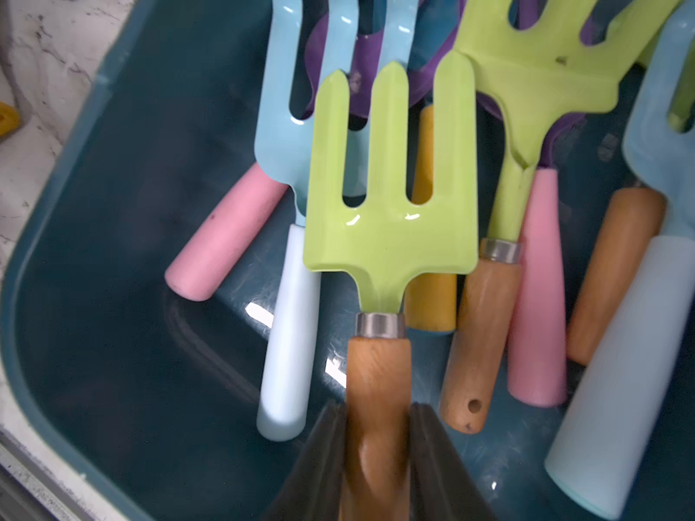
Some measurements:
the hand rake at <390, 216> or pixel <108, 17> in front: The hand rake at <390, 216>.
depth at pixel <26, 84>: 198 mm.
dist pixel <688, 441> to pixel <609, 301>: 52 mm.
estimated 3D distance, the hand rake at <390, 216> to pixel <26, 84>: 251 mm.
distance between pixel <392, 53> and pixel <331, 411>: 127 mm.
